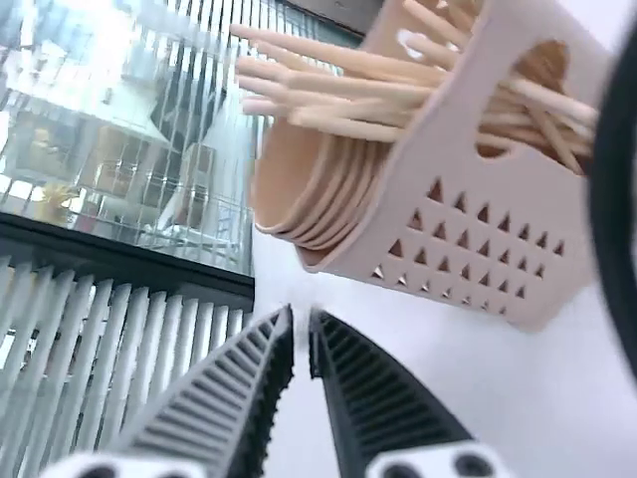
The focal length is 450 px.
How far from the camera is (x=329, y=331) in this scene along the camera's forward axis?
11.6 centimetres

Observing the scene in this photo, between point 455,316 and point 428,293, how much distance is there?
0.116 metres

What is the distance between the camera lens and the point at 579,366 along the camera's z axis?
0.251m

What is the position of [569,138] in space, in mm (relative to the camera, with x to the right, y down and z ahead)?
(116, -42, 201)

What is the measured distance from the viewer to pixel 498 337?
295 mm

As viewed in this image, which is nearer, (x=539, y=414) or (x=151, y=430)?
(x=151, y=430)

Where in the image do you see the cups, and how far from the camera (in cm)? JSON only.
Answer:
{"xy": [318, 189], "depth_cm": 18.7}

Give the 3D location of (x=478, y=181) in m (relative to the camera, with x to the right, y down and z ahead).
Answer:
(0.072, -0.022, 0.192)

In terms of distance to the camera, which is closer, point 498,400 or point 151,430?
point 151,430

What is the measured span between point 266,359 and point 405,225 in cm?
10.8

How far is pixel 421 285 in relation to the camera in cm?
22.1

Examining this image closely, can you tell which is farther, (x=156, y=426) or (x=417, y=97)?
(x=417, y=97)

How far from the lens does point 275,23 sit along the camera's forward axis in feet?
3.196

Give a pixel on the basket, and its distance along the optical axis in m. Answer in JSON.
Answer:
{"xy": [478, 250], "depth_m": 0.218}

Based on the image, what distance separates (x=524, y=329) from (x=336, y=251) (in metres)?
0.154

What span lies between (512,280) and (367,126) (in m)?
0.126

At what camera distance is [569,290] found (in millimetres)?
257

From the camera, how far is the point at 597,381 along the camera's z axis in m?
0.242

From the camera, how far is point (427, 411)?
0.286ft
